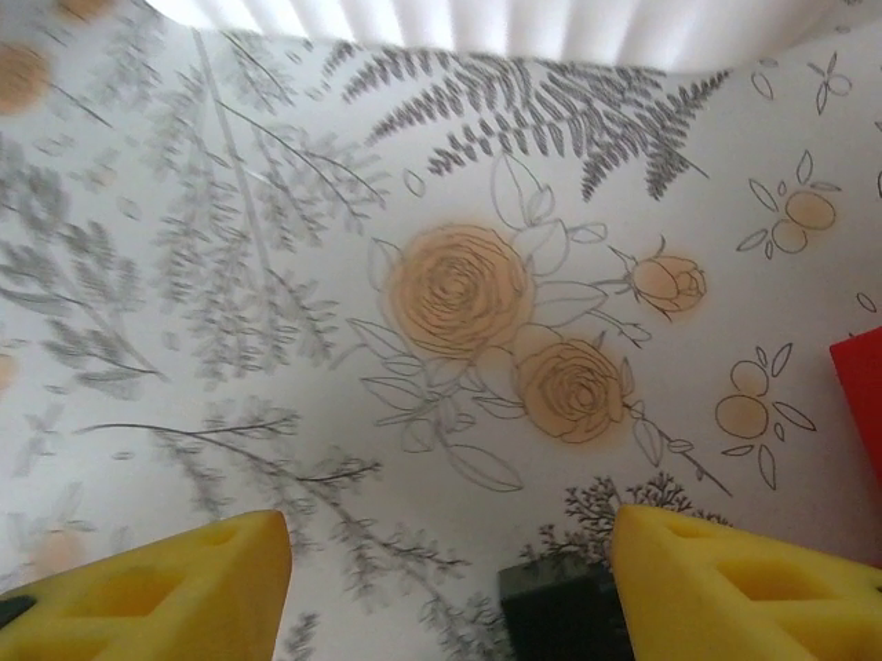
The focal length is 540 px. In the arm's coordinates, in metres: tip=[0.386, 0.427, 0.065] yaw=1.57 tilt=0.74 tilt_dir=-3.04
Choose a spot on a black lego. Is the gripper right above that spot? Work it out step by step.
Black lego: pixel (565, 612)
Spot straight below the gripper: (466, 521)
Offset right in the image ≈ 0.020 m
Offset up in the image ≈ -0.015 m
Image right, in the arm's axes = (cos(yaw), sin(yaw)) = (cos(1.57), sin(1.57)) = (0.001, 1.000)
Image up, in the arm's axes = (-sin(yaw), cos(yaw)) = (-1.000, 0.001)
Move = offset right × image right + offset up × image up = 0.020 × (0.001, 1.000) + (-0.015) × (-1.000, 0.001) = (0.015, 0.020) m
Target = tip + move = (0.386, 0.427) + (0.015, 0.020) = (0.401, 0.447) m
Length of the move = √(0.015² + 0.020²) = 0.025 m
Lined up (within 0.02 m)? 0.025 ≥ 0.02, so no
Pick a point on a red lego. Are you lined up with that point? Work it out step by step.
Red lego: pixel (862, 400)
Spot straight below the gripper: (466, 521)
Offset right in the image ≈ 0.095 m
Offset up in the image ≈ 0.026 m
Image right, in the arm's axes = (cos(yaw), sin(yaw)) = (cos(1.57), sin(1.57)) = (0.001, 1.000)
Image up, in the arm's axes = (-sin(yaw), cos(yaw)) = (-1.000, 0.001)
Move = offset right × image right + offset up × image up = 0.095 × (0.001, 1.000) + 0.026 × (-1.000, 0.001) = (-0.026, 0.095) m
Target = tip + move = (0.386, 0.427) + (-0.026, 0.095) = (0.360, 0.522) m
Length of the move = √((-0.026)² + 0.095²) = 0.098 m
Lined up (within 0.02 m)? 0.098 ≥ 0.02, so no
